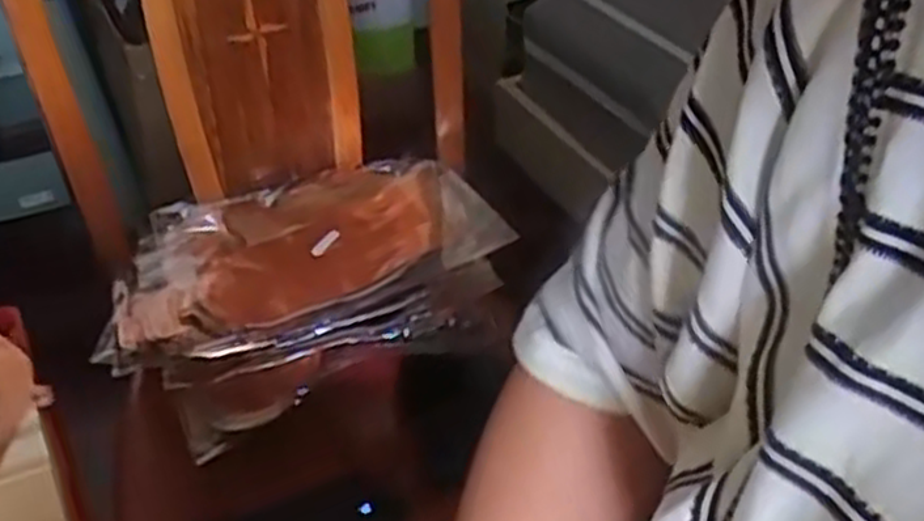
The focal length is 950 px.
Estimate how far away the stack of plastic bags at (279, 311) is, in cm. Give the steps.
Endpoints: (112, 375), (475, 189)
Actual size: about 37.6 cm
Apparent size = sqrt((475 - 112)^2 + (375 - 189)^2) = 408 px
Depth = focal length * actual size / apparent size = 950 * 37.6 / 408 = 87.5 cm
